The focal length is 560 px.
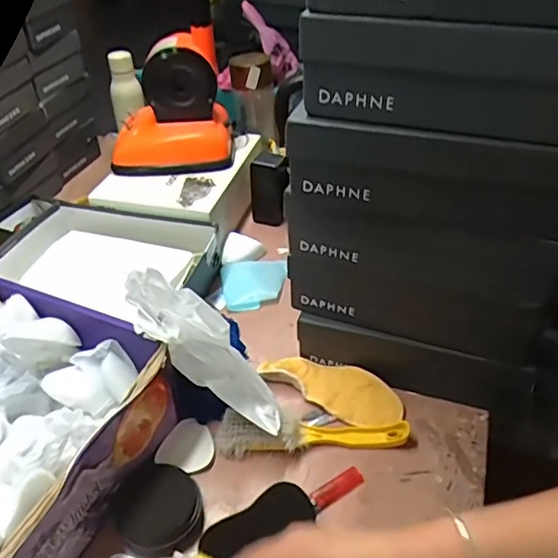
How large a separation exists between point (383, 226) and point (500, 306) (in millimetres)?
152

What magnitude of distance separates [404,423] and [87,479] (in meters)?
0.37

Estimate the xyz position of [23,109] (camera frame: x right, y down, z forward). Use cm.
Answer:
(-46.0, -30.4, 100.9)

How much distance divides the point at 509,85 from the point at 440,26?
0.08 meters

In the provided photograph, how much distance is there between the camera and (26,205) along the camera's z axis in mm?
1054

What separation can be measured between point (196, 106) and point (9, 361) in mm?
514

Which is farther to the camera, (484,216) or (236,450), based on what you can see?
(236,450)

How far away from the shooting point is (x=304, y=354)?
776 millimetres

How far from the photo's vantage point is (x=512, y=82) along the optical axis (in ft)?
1.54

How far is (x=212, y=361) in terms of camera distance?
69.3cm

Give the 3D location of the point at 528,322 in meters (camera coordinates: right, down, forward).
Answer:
(0.271, 0.048, 0.611)

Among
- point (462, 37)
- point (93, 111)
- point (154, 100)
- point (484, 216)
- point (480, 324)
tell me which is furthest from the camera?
point (93, 111)

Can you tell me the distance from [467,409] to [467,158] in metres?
0.35

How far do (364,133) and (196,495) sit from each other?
43.6 centimetres

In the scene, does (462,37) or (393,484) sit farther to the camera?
(393,484)

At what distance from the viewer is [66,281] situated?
94.7cm

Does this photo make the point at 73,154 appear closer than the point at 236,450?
No

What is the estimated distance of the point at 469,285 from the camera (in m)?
0.61

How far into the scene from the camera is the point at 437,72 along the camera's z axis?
0.49 metres

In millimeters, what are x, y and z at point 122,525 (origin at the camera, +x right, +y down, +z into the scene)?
(-169, 266, 605)

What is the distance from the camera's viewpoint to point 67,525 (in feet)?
1.80

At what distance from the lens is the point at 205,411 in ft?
2.35

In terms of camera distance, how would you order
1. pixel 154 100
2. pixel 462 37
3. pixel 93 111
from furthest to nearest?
pixel 93 111
pixel 154 100
pixel 462 37
